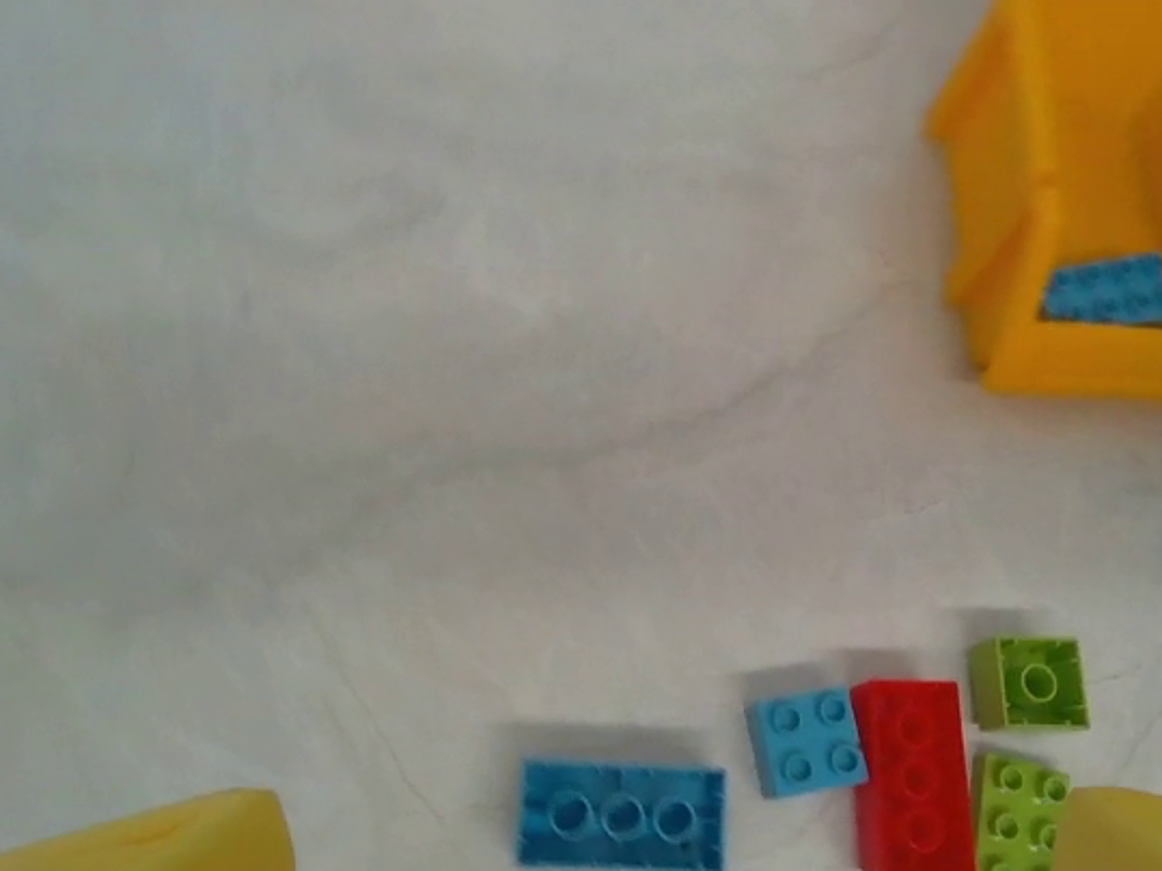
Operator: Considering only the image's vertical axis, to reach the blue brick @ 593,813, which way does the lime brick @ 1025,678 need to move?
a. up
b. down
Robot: b
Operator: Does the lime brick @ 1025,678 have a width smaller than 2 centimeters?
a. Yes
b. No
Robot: b
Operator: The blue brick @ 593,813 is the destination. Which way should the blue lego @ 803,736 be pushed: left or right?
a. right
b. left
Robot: b
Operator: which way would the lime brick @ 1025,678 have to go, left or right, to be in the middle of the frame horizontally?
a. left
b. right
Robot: a
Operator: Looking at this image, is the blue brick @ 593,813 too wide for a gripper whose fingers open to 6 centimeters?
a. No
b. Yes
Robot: a
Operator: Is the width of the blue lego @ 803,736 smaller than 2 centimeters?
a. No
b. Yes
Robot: a
